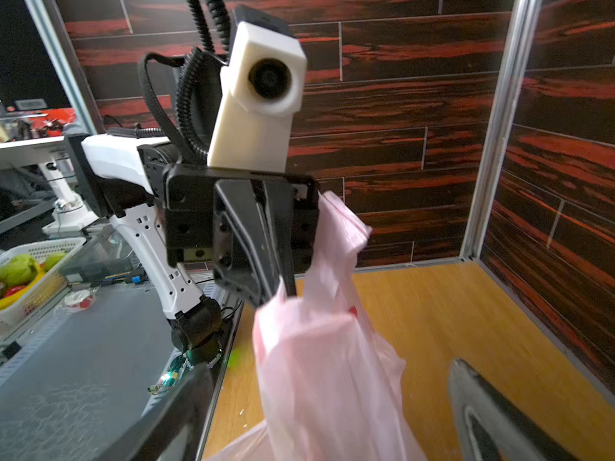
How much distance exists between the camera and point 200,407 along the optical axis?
0.302 feet

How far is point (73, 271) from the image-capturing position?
866 millimetres

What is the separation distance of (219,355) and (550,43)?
942 millimetres

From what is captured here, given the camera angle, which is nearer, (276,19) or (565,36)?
(276,19)

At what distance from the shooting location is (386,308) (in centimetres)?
65.1

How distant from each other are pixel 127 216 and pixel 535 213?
2.765 feet

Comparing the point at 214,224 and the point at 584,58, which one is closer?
the point at 214,224

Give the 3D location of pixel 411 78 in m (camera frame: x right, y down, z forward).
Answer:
(0.261, -0.352, 0.618)

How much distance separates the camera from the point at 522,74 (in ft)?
1.894

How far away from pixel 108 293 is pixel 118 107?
50.0 cm

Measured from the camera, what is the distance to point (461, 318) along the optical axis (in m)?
0.599

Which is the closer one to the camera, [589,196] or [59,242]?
[589,196]

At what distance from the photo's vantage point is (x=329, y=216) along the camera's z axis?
0.608 ft

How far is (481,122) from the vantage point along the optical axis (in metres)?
0.661

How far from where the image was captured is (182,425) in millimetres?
82

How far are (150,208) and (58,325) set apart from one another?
0.528m

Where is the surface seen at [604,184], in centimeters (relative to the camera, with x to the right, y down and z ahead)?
(52.5, -7.5, 41.3)

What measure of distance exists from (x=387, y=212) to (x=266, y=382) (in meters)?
0.750

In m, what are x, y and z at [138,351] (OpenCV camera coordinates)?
(-0.383, 0.259, 0.626)

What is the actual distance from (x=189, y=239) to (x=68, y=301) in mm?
847

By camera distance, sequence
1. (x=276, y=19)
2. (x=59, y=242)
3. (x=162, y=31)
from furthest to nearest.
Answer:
(x=59, y=242) → (x=162, y=31) → (x=276, y=19)

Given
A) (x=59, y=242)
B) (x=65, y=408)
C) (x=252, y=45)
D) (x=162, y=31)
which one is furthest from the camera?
(x=59, y=242)

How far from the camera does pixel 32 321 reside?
757mm
